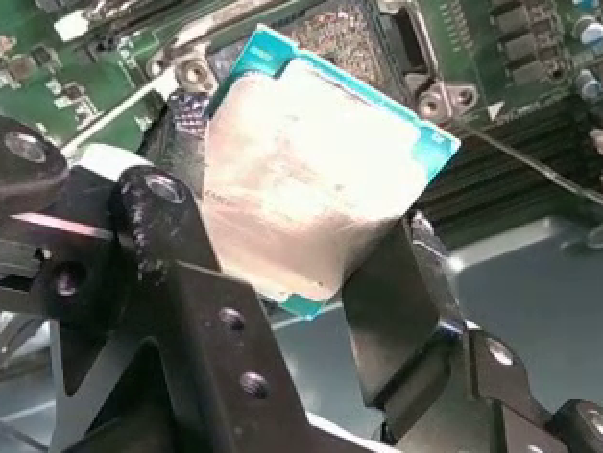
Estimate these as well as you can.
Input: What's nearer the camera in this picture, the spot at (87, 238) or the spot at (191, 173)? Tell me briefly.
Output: the spot at (87, 238)
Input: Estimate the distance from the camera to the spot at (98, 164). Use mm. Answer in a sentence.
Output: I'd say 123 mm.
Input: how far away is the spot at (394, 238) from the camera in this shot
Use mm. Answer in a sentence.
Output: It's about 148 mm away.
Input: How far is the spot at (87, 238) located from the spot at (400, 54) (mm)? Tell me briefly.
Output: About 183 mm apart.
